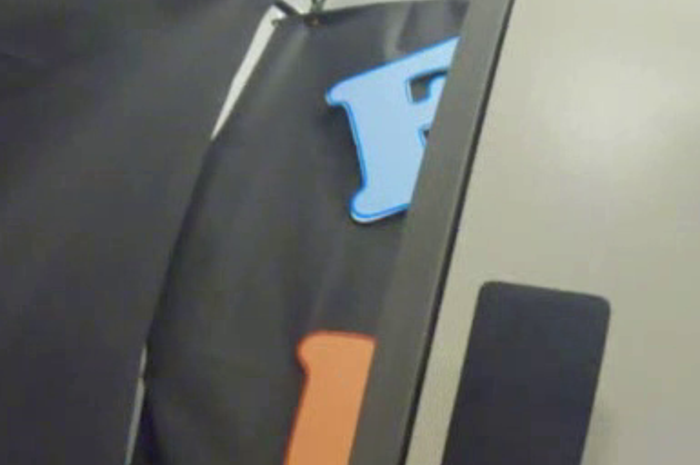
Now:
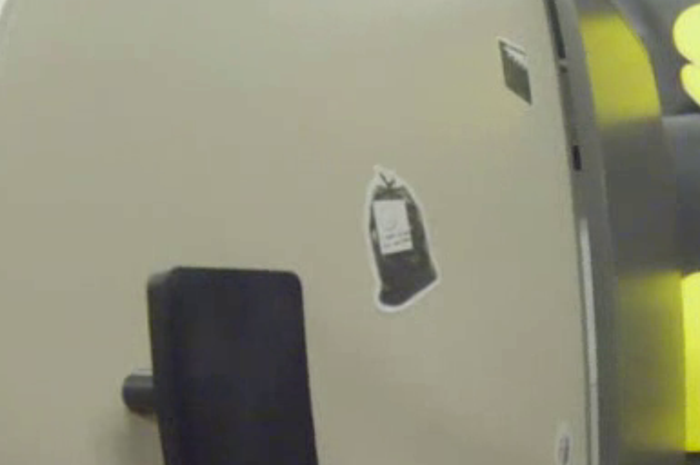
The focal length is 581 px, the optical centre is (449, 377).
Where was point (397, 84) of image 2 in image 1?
out of view
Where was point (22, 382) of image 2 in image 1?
moved
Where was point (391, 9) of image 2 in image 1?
out of view
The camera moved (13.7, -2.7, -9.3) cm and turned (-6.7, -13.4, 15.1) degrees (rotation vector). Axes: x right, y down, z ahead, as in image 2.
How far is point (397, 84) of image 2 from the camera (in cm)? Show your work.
In image 1: out of view, so can't triangulate
Estimated depth ≈ 17.8 cm
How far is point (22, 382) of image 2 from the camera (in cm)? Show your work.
In image 1: it moved, so can't triangulate
Estimated depth ≈ 8.2 cm
